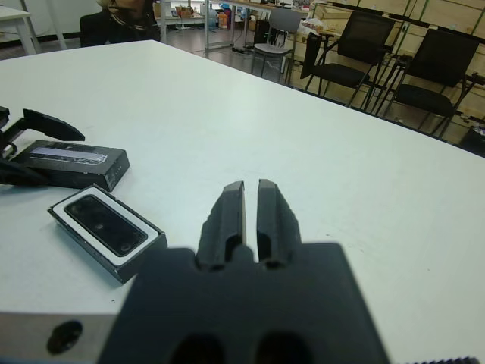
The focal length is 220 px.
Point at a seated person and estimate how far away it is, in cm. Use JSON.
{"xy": [122, 19], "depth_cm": 176.7}
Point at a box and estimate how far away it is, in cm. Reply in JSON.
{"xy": [106, 227], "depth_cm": 20.5}
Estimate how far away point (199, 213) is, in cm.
25.5
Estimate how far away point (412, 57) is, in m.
1.91
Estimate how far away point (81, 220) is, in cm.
20.7
